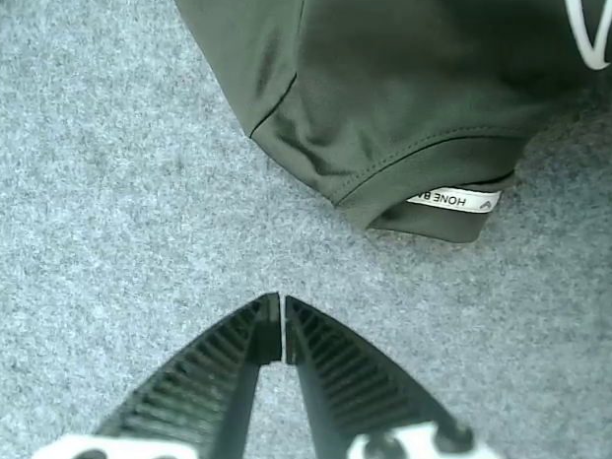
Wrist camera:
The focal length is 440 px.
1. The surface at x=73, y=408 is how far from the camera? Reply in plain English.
In camera coordinates, the surface at x=73, y=408 has a depth of 29 cm.
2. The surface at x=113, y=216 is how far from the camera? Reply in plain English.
In camera coordinates, the surface at x=113, y=216 has a depth of 26 cm.
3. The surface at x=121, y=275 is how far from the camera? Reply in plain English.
In camera coordinates, the surface at x=121, y=275 has a depth of 27 cm.
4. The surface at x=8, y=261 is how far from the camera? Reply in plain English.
In camera coordinates, the surface at x=8, y=261 has a depth of 29 cm.
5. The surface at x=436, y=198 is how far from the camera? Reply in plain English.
In camera coordinates, the surface at x=436, y=198 has a depth of 20 cm.
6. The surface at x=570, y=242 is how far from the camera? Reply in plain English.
In camera coordinates, the surface at x=570, y=242 has a depth of 21 cm.
